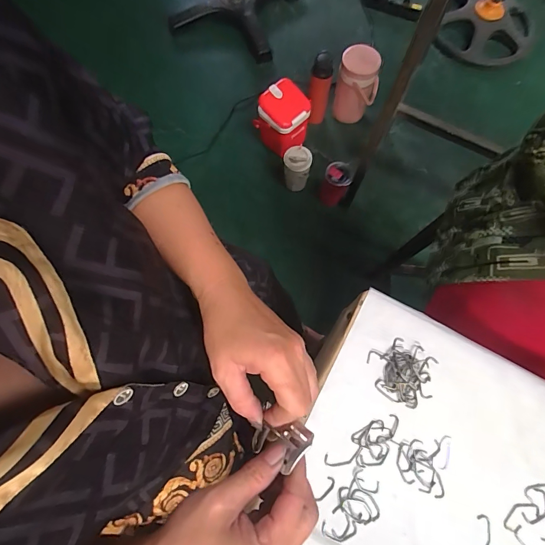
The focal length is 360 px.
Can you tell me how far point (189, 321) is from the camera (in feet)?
1.01

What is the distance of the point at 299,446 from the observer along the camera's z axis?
260 millimetres

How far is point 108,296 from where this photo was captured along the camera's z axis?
0.22 metres

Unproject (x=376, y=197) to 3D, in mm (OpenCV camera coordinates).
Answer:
(407, -294, 1397)

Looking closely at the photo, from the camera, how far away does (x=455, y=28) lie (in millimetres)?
1757

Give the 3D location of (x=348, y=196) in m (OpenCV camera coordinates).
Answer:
(0.286, -0.286, 1.350)

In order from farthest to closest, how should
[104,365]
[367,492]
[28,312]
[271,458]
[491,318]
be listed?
[491,318]
[367,492]
[271,458]
[104,365]
[28,312]

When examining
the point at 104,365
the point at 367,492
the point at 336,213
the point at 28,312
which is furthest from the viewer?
the point at 336,213

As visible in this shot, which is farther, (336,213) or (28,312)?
(336,213)

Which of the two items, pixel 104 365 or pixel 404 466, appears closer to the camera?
pixel 104 365

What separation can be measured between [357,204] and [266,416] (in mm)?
1190

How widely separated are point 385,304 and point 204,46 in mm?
1799

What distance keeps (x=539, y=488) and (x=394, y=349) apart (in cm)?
20.0

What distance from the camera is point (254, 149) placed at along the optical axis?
1.47 m

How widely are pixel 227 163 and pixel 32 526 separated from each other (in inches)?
57.58

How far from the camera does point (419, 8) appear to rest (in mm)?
1786

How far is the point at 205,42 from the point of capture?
1.74 meters

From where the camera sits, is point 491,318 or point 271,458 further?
point 491,318

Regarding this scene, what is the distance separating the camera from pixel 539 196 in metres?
0.49

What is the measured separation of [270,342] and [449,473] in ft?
0.90

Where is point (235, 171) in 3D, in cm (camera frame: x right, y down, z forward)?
(-15.6, -42.7, 151.0)

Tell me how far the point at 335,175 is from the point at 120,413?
112.0cm

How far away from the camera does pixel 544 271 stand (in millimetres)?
469
